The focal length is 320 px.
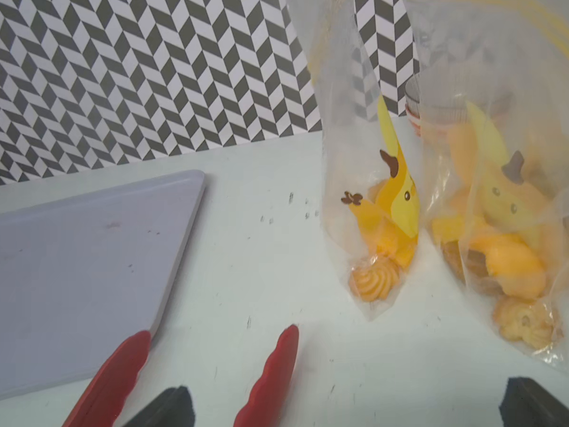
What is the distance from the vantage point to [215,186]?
0.42 m

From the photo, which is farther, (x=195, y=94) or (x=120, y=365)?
(x=195, y=94)

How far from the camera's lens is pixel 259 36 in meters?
0.45

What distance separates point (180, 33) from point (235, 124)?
0.440 ft

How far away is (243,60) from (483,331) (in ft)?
1.41

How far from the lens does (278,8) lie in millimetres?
423

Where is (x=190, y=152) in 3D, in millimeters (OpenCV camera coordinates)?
(-153, -95, 557)

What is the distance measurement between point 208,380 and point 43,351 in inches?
5.95

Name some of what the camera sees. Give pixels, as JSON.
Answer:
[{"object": "smaller clear bag", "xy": [340, 119]}, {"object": "resealable bag", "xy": [539, 70]}]

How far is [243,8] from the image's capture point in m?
0.43

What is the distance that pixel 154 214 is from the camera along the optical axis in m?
0.40

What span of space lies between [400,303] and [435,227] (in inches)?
2.86

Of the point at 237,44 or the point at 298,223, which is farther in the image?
the point at 237,44

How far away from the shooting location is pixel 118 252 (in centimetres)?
35.1

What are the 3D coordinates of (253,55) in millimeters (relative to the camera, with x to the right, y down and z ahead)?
(-40, -209, 462)

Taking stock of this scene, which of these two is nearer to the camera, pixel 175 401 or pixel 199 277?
pixel 175 401

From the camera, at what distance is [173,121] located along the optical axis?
539mm

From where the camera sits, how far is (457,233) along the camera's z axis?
231mm
